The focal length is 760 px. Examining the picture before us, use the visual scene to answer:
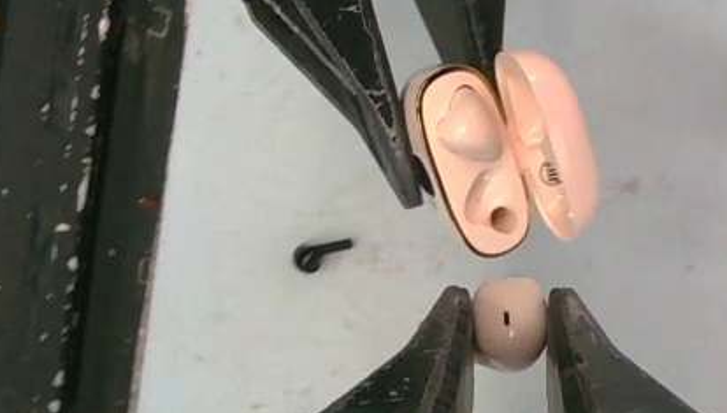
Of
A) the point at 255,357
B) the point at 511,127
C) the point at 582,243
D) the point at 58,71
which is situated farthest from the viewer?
the point at 582,243

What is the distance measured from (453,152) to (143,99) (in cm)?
23.9

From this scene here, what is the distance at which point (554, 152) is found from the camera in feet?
0.59

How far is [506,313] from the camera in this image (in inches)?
5.38

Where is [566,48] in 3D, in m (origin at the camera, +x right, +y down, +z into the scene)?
(0.121, -0.095, 0.441)

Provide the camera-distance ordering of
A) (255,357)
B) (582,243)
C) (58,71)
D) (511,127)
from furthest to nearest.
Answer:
(582,243) → (255,357) → (58,71) → (511,127)

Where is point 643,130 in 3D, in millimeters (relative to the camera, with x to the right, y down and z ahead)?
(176, -48, 456)

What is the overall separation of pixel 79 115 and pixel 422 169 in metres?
0.23

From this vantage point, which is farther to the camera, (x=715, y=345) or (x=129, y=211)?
(x=715, y=345)

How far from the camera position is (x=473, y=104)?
0.622ft

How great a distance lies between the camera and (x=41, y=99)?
14.90 inches

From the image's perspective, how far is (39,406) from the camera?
15.13 inches

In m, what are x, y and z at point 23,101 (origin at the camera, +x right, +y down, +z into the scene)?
(-0.150, -0.048, 0.377)

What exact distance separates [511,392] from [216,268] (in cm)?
18.3

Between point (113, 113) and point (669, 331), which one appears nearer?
point (113, 113)

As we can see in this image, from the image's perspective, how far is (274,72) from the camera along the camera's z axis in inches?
15.85

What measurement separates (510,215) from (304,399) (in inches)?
9.67

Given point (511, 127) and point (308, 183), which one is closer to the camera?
point (511, 127)

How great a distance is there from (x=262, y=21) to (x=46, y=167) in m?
0.19

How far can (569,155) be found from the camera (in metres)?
0.18

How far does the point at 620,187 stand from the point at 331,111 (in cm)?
18.5

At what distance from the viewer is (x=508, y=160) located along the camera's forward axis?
196 mm

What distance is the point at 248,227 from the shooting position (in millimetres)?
403
